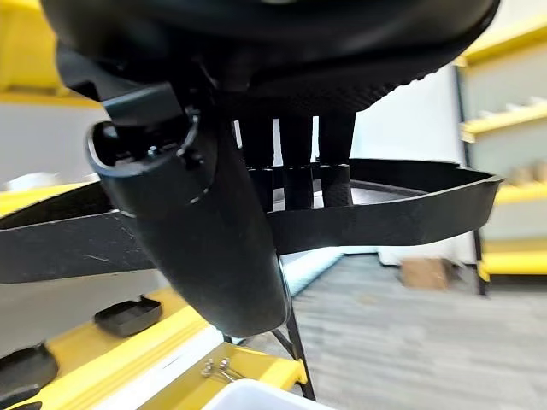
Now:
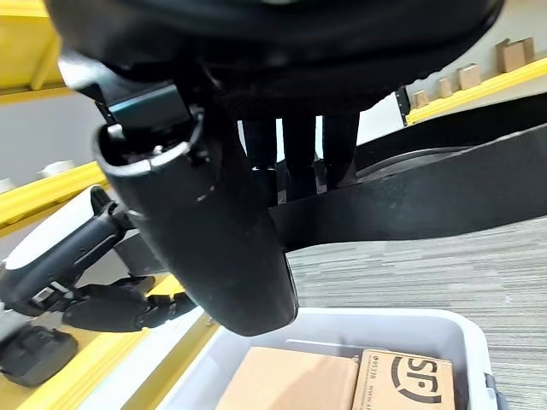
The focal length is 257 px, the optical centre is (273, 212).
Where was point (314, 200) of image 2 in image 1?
moved
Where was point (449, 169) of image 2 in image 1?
moved
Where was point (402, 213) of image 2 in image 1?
moved
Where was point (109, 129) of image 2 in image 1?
on the gripper
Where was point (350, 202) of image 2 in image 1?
moved
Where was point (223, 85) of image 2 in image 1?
on the gripper
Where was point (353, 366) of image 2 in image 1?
out of view
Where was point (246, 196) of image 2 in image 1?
on the gripper
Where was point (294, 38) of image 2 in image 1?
on the gripper
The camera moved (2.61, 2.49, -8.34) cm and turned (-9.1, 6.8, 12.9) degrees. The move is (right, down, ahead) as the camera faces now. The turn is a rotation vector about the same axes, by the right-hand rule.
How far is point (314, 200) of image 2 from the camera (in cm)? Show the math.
Same point in image 1: it moved, so can't triangulate
Estimated depth ≈ 9.9 cm
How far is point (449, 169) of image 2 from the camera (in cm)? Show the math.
Same point in image 1: it moved, so can't triangulate
Estimated depth ≈ 8.4 cm
